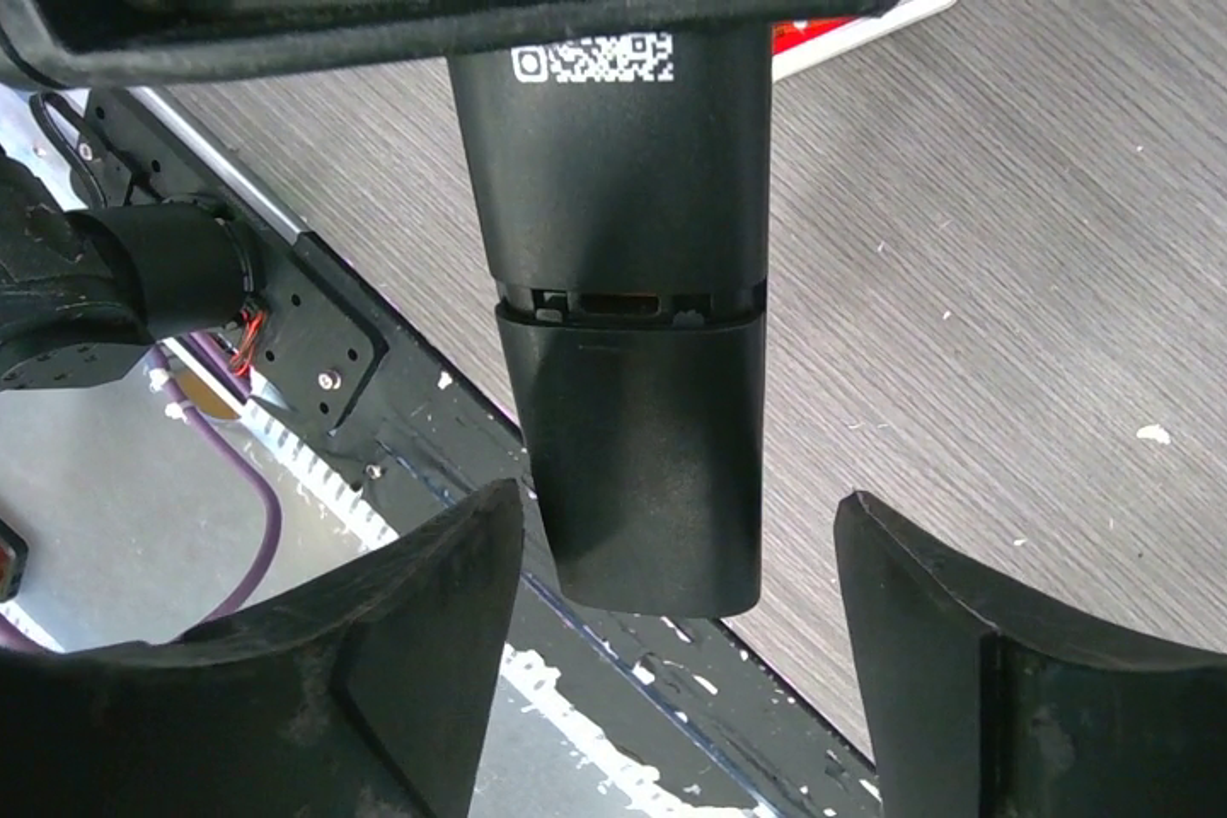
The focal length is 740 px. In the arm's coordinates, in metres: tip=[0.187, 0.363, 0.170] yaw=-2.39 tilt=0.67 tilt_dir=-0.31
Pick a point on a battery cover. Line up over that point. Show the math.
Battery cover: at (639, 462)
Where the gripper would land: (677, 494)
Offset right in the image: about 0.006 m (measured in the arm's xy plane; from this camera angle, the point appears left of the landing spot)
Offset up in the image: about 0.019 m
Image right, in the arm's axes = (cos(yaw), sin(yaw)) = (cos(-2.39), sin(-2.39)) = (-0.731, -0.683)
Image up, in the arm's axes = (-sin(yaw), cos(yaw)) = (0.683, -0.731)
Move = offset right * image right + offset up * image up = 0.006 * (-0.731, -0.683) + 0.019 * (0.683, -0.731) = (0.009, -0.018) m
Goal = tip + move = (0.187, 0.363) + (0.009, -0.018) = (0.196, 0.345) m
Length of the move = sqrt(0.009^2 + (-0.018)^2) = 0.02012 m
Lined up before moving (within 0.02 m)? 0.02012 >= 0.02, so no
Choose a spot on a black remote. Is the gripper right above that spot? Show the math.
Black remote: at (631, 256)
Where the gripper would land: (677, 494)
Offset right in the image: about 0.009 m (measured in the arm's xy plane; from this camera angle, the point appears left of the landing spot)
Offset up in the image: about 0.052 m
Image right, in the arm's axes = (cos(yaw), sin(yaw)) = (cos(-2.39), sin(-2.39)) = (-0.731, -0.683)
Image up, in the arm's axes = (-sin(yaw), cos(yaw)) = (0.683, -0.731)
Move = offset right * image right + offset up * image up = 0.009 * (-0.731, -0.683) + 0.052 * (0.683, -0.731) = (0.029, -0.044) m
Goal = tip + move = (0.187, 0.363) + (0.029, -0.044) = (0.216, 0.319) m
Length of the move = sqrt(0.029^2 + (-0.044)^2) = 0.053 m
Lined up (within 0.02 m)? 0.053 >= 0.02, so no
